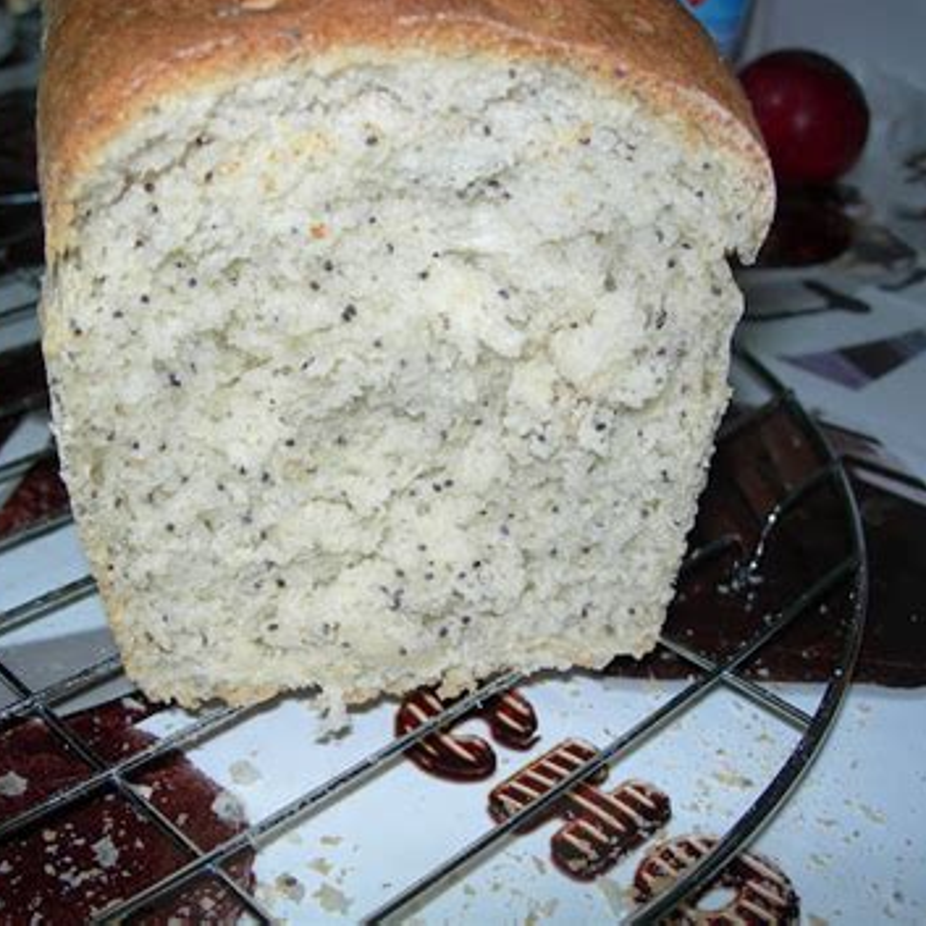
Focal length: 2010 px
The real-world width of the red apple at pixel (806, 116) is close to 68 mm.
